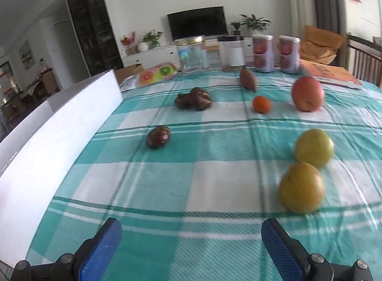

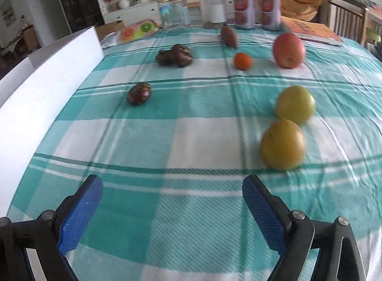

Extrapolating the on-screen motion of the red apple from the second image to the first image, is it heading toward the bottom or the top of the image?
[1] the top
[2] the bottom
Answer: 2
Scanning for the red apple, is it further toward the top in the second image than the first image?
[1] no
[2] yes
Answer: 2
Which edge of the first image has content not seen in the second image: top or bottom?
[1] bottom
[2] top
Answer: 2
